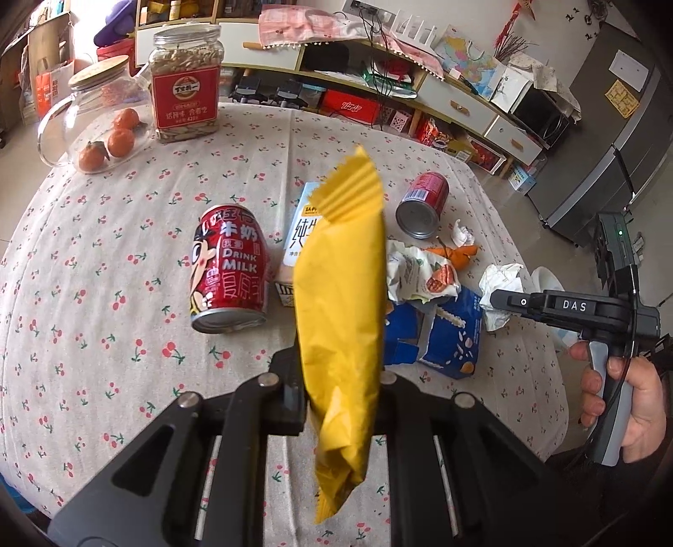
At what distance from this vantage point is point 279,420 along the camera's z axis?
0.207 feet

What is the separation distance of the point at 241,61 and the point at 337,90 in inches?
18.39

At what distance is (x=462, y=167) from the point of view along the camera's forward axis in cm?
45.6

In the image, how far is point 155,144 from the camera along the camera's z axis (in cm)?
25.8

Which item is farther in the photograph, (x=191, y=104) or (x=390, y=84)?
(x=390, y=84)

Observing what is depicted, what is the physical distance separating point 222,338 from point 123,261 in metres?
0.116

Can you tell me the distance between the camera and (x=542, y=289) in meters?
0.410

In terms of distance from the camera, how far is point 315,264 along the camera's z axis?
61 mm

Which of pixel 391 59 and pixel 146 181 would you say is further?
pixel 391 59

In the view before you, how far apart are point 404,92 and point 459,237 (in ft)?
3.222

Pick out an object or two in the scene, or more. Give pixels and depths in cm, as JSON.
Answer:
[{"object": "torn blue box", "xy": [446, 337], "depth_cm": 20.2}, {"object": "cherry-print tablecloth", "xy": [105, 295], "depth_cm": 15.5}, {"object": "yellow snack wrapper", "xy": [341, 295], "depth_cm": 5.8}, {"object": "red milk can", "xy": [229, 269], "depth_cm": 14.9}, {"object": "seed jar", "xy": [187, 80], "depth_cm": 20.8}]

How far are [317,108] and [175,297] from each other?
117.1cm

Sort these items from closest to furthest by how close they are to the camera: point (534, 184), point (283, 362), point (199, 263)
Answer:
1. point (283, 362)
2. point (199, 263)
3. point (534, 184)

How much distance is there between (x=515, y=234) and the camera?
40.97 inches

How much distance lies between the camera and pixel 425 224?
0.271 meters

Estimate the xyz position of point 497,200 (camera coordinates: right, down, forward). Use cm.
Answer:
(94.9, -35.6, 116.8)

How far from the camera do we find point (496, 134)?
3.525 feet

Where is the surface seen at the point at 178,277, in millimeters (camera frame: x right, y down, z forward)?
(-119, 10, 186)
